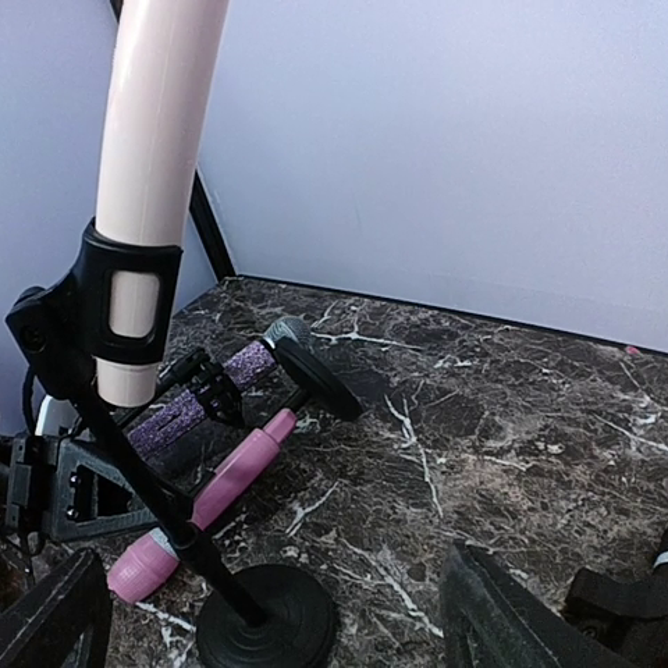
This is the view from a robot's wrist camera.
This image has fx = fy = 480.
[request] When the pink microphone @ (149, 562) is dragged toward the photo's centre, which side of it trails, left or right?
1) left
2) right
[reply] 1
[request] A time-of-flight sensor at the camera times light round trips. Which gives the longer round trip: the pink microphone @ (149, 562) or the pale microphone @ (167, 38)?
1) the pale microphone
2) the pink microphone
[reply] 2
[request] Cutting away the image from the top down, is the pale microphone @ (167, 38) gone before the pink microphone @ (149, 562)?
1) yes
2) no
[reply] 1
[request] In a depth visualization where nearer surfaces are drawn brighter, which would appear brighter, the pink microphone @ (149, 562) or the pale microphone @ (167, 38)?
1) the pale microphone
2) the pink microphone
[reply] 1
[request] Does the left side of the frame lie nearer to the pale microphone @ (167, 38) than the right side does?
1) yes
2) no
[reply] 1
